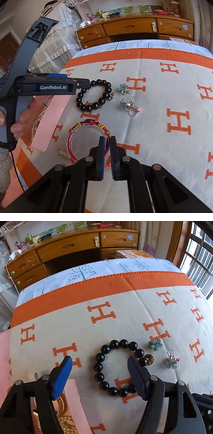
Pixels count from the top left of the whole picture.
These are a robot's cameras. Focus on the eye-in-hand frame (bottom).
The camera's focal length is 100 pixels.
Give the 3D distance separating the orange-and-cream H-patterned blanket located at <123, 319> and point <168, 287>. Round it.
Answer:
19 cm
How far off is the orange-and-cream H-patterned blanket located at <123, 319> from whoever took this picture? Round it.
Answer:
19 cm
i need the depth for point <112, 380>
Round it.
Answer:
14 cm
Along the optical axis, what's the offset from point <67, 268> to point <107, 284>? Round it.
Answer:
-57 cm
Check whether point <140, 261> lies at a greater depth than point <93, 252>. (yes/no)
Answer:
No
